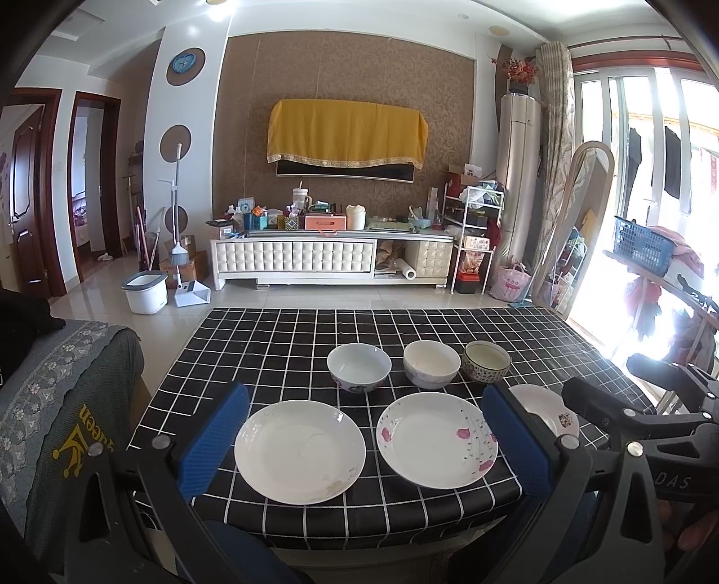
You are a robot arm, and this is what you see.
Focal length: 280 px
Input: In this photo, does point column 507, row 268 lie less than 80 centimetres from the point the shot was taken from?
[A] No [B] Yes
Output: [A]
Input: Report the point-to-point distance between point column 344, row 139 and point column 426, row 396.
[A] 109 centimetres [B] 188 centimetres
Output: [B]
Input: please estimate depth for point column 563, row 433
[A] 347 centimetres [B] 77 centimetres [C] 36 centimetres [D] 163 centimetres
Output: [C]
